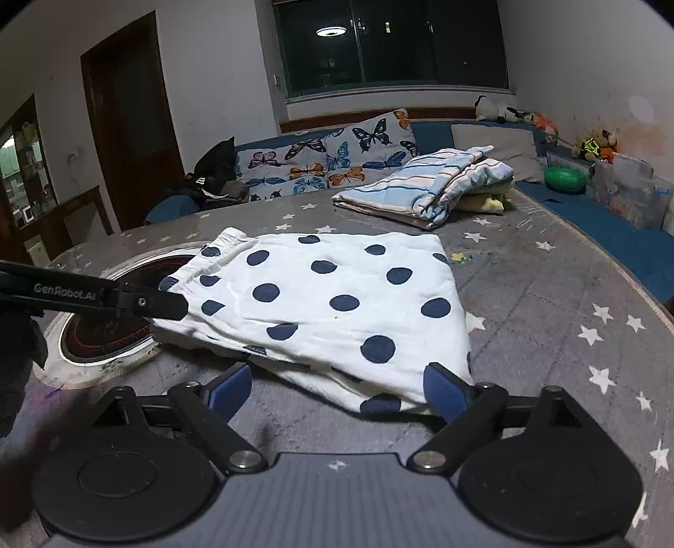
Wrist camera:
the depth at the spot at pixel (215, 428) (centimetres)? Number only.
6.9
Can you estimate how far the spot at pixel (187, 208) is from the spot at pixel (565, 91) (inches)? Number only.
100.9
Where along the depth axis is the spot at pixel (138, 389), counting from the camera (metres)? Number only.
0.208
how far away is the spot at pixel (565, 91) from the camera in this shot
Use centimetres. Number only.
139.0
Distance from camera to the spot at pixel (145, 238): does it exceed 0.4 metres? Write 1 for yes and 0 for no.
1
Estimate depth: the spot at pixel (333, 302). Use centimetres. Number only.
22.0
